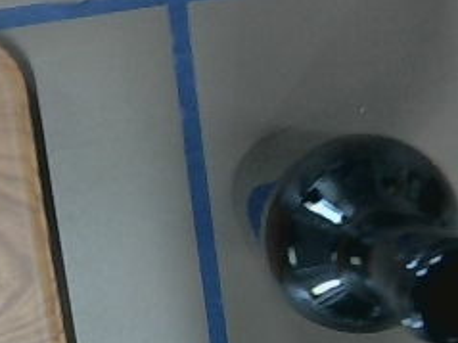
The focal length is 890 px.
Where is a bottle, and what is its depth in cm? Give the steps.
Location: (355, 225)
Edges: (287, 298), (451, 188)
Apparent size = √((451 − 287)² + (298 − 188)²) = 197 px
Physical size ≈ 7.5 cm
Depth = focal length × physical size ÷ apparent size = 890 × 7.5 ÷ 197 = 33.9 cm
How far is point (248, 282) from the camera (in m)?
0.458
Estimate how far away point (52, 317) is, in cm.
46.0
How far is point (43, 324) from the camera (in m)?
0.461
